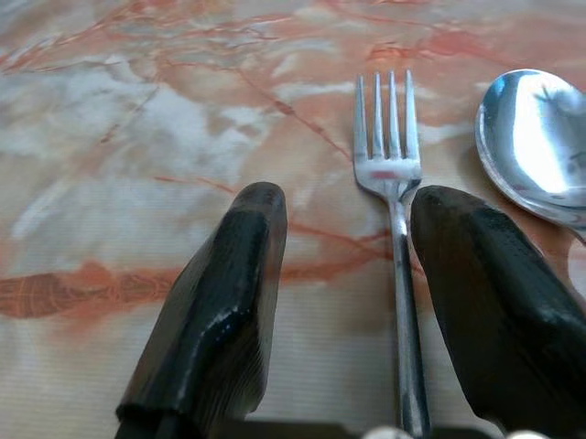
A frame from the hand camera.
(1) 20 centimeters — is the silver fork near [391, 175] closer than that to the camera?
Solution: Yes.
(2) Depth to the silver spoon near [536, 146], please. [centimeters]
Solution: About 11.2 centimeters.
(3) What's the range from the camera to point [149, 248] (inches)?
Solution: About 4.8 inches.
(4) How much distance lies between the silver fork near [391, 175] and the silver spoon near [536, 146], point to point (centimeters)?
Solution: About 4.3 centimeters.
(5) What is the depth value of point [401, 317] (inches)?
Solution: About 3.7 inches.
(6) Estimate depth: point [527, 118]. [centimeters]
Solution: About 11.6 centimeters.
